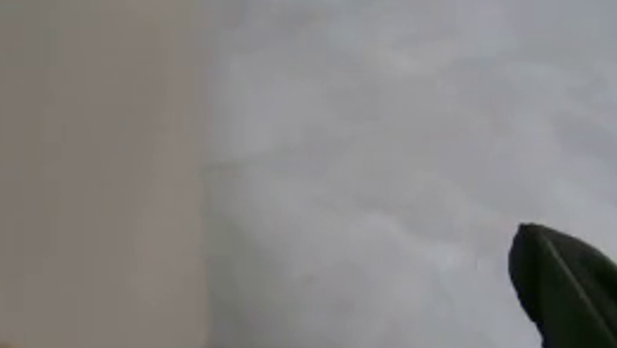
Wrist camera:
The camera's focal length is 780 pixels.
What is the depth value of the point at (x=268, y=230)? Measure in metres. Approximately 0.731 meters.
Check: the point at (x=275, y=249) nearer than 2 meters to camera? (Y/N) Y.
Is the separation between the point at (x=280, y=162) and the camera under 1 meter? (Y/N) Y.
Please estimate how far the point at (x=393, y=110) lies from the point at (x=440, y=98). Measure in metres. Approximately 0.041 meters.
